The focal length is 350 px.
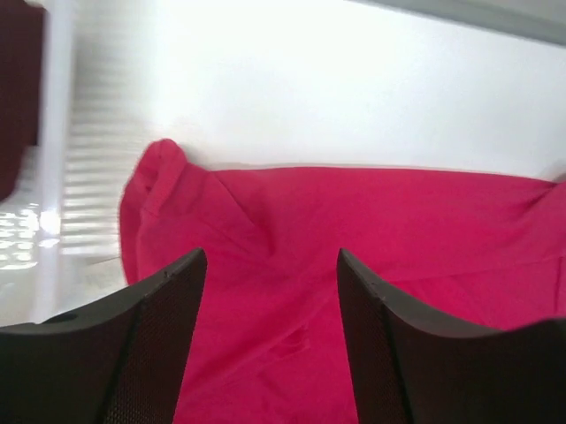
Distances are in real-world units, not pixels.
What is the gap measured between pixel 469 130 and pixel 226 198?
12.33 inches

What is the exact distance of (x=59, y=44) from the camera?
292 millimetres

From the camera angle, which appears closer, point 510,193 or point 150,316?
point 150,316

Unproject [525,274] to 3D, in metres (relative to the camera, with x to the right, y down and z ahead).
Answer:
(0.324, 0.079, 0.459)

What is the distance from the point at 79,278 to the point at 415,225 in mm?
344

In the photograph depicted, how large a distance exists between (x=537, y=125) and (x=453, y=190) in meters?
0.171

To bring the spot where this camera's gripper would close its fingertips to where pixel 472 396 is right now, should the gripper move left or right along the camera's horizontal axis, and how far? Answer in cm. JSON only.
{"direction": "right", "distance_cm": 3.3}

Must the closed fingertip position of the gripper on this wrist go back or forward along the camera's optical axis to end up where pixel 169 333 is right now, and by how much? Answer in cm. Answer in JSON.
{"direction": "back", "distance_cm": 4.7}

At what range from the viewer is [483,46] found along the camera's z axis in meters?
0.431

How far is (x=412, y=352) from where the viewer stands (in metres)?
0.061

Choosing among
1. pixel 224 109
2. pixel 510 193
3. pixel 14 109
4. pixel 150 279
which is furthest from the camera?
pixel 510 193

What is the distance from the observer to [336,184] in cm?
36.4

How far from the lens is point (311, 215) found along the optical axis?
355 millimetres

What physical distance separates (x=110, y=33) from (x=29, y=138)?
0.390 ft

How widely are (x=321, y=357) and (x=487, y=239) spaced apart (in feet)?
0.821

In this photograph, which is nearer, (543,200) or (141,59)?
(141,59)

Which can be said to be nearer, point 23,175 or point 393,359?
point 393,359

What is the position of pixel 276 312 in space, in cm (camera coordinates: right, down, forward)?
(-0.7, 9.5, 34.2)

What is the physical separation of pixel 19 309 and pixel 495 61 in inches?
22.95

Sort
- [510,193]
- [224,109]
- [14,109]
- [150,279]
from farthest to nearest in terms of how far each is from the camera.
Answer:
[510,193], [224,109], [14,109], [150,279]

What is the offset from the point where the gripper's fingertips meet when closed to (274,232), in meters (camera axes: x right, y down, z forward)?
(-0.002, 0.000, 0.188)

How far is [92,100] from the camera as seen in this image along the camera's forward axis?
0.301 meters

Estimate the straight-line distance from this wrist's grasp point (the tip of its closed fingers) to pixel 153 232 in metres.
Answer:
0.177

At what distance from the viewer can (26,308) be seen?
28.9 cm

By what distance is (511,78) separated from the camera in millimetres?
446

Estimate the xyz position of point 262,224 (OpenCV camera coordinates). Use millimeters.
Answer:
(-20, 9, 335)

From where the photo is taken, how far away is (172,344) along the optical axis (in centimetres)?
10.6
